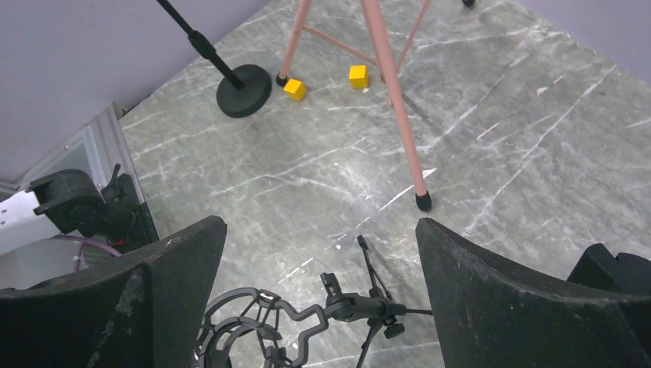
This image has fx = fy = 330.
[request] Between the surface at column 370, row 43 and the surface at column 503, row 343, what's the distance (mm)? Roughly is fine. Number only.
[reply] 578
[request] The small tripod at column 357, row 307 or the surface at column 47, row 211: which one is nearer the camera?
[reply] small tripod at column 357, row 307
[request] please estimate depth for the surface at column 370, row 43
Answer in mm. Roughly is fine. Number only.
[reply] 580
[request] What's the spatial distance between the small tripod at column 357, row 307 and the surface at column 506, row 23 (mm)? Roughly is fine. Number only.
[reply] 499
